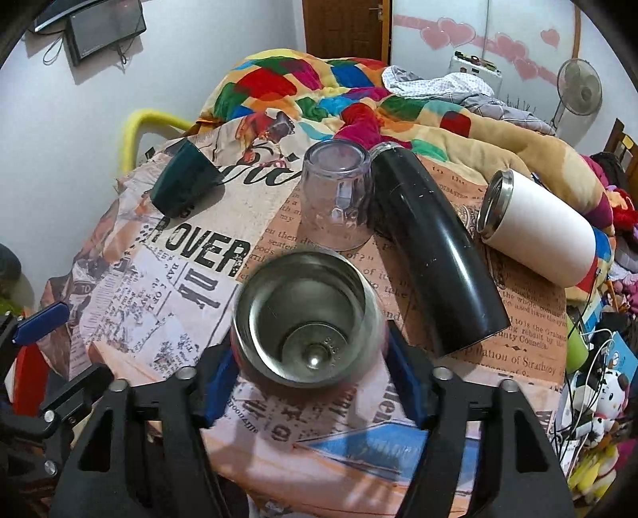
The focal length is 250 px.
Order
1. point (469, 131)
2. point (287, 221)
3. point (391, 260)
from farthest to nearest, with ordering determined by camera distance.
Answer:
point (469, 131) > point (287, 221) > point (391, 260)

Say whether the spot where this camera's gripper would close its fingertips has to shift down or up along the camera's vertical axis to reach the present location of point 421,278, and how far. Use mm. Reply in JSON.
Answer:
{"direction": "up", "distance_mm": 26}

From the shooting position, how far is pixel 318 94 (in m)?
0.639

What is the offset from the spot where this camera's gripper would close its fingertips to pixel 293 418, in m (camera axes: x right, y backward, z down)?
(-0.015, -0.032, 0.083)

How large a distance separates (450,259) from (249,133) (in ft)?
1.581

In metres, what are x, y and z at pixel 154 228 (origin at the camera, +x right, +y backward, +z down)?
(-0.217, -0.290, -0.049)

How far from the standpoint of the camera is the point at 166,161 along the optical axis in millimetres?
546

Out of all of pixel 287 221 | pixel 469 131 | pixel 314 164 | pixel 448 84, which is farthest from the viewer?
pixel 448 84

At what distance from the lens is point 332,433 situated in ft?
0.502

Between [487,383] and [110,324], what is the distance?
39.9 centimetres

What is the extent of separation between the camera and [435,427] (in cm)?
5.1

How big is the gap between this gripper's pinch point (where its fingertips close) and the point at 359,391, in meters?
0.081

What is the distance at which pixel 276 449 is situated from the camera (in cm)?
14.9

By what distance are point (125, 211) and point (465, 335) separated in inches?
22.42

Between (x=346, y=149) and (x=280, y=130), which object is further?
(x=280, y=130)

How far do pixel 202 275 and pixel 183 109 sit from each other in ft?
4.836

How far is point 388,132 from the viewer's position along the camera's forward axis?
0.506m

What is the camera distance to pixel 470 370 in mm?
162

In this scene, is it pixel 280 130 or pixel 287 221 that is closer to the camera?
pixel 287 221

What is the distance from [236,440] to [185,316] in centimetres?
12.7

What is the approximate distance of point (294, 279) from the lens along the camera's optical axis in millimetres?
85

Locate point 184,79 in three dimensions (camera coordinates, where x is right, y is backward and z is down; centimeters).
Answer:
(-76.5, -102.5, -110.6)

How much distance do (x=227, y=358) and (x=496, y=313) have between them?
16.0 centimetres

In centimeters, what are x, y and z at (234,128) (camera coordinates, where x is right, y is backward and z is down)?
(-18.5, -51.0, -32.6)

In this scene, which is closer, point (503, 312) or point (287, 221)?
point (503, 312)

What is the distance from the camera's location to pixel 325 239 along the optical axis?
22.9 cm

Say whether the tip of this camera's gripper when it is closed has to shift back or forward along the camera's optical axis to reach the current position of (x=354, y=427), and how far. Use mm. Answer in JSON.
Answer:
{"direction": "forward", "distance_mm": 25}
